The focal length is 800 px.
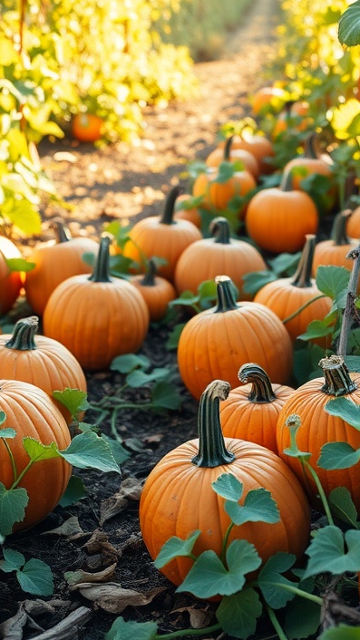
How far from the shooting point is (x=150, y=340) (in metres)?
3.68

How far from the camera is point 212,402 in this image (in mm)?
1903

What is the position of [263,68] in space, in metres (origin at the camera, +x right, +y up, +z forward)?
(1.40, 4.23, 13.22)

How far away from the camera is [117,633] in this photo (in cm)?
182

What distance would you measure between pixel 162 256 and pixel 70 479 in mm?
1809

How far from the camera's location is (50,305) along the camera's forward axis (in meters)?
3.30

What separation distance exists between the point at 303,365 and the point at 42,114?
2.35m

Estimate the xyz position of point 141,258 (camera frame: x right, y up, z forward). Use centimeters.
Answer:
(-19, 30, 391)

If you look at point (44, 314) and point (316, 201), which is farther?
point (316, 201)

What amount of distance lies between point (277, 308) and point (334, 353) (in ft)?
1.48

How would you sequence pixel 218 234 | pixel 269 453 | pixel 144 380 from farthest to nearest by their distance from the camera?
pixel 218 234, pixel 144 380, pixel 269 453

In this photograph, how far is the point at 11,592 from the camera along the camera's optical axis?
2038 millimetres

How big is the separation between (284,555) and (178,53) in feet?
31.3

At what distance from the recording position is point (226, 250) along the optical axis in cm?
361

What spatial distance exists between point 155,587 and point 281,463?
1.47 feet

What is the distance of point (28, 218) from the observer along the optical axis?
12.4 feet

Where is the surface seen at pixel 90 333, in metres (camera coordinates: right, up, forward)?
(-0.36, -0.05, 3.23)

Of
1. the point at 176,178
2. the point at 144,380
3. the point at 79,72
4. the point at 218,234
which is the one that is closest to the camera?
the point at 144,380

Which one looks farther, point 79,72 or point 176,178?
point 79,72

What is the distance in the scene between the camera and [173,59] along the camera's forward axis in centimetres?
1022

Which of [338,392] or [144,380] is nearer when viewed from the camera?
[338,392]

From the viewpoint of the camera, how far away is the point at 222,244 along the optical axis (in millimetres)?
3637

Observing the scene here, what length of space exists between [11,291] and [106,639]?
6.94 ft
